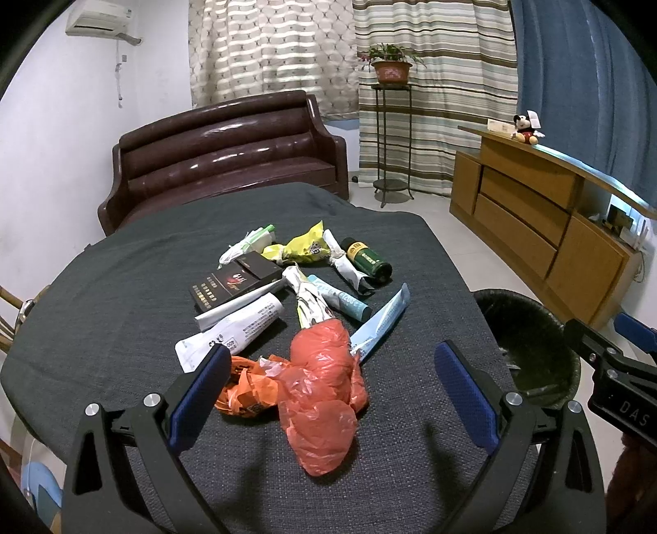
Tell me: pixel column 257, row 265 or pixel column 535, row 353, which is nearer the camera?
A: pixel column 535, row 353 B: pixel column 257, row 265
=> B: pixel column 257, row 265
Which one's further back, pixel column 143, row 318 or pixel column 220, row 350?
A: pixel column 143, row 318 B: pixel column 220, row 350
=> A: pixel column 143, row 318
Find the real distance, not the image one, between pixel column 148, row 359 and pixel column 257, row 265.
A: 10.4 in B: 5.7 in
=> B: 5.7 in
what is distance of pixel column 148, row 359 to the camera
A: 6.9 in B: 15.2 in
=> A: 6.9 in
